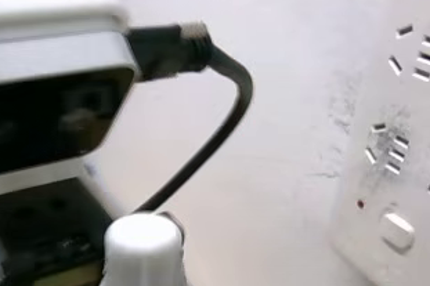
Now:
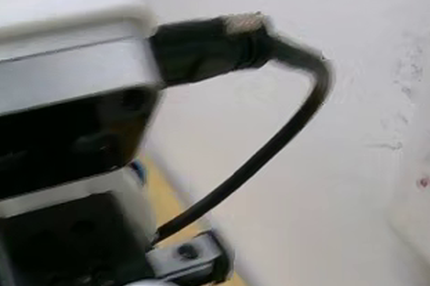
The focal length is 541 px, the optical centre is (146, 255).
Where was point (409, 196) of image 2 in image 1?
[347, 218]
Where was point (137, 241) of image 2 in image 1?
moved
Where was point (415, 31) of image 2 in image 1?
[344, 70]
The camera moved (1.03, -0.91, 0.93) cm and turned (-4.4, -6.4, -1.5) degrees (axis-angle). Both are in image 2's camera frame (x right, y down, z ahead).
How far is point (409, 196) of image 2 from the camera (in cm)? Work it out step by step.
Match in image 1: (347, 218)
Lens distortion: small
Corrected for the turn = (347, 218) rotated by (4.4, 6.4, 1.5) degrees = (423, 179)
Parallax in y = 179 - 196 = -17 px
Pixels from centre = 179 - 255 = -76 px
Depth = (focal length * move down - pixels from centre * move ahead) / parallax = (541 * (-0.91) - (-76) * 0.93) / (-17) = (-492.31 - (-70.68)) / (-17) = -421.63 / (-17) = 24.8 cm
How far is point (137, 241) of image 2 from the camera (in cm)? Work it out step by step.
Match in image 1: it moved, so can't triangulate
Depth by eye ≈ 14.5 cm
